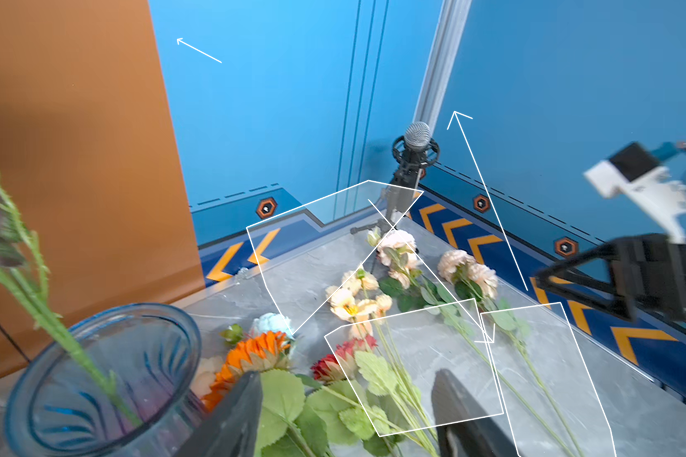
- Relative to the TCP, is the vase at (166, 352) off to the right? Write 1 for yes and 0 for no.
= 0
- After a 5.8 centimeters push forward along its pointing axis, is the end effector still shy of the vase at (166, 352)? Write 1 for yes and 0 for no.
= 1
